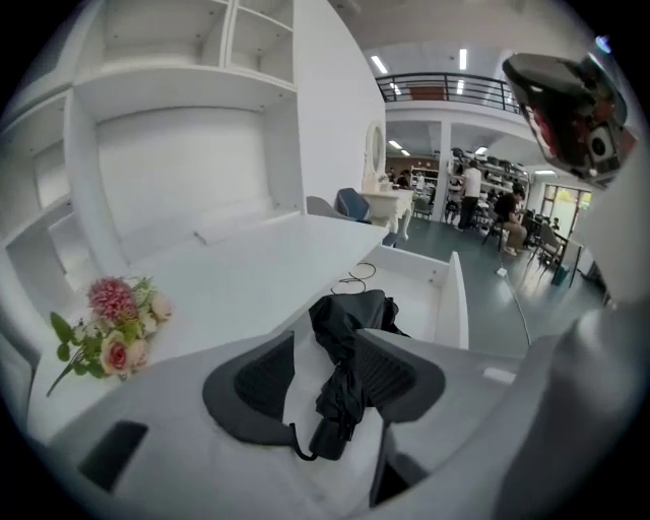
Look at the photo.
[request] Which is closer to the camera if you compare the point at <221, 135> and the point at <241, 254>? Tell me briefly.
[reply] The point at <241, 254>, I think.
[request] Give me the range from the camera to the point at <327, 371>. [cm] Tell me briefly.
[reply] That's 24.9 centimetres.
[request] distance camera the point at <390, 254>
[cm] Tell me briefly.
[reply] Approximately 46.9 centimetres.
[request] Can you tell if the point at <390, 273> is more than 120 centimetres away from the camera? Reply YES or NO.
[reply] NO
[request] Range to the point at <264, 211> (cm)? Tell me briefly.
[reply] It's about 67.5 centimetres away.
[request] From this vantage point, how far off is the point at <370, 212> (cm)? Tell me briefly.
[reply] The depth is 154.5 centimetres.
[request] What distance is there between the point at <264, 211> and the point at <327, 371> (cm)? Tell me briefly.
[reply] About 67.0 centimetres, straight-line.
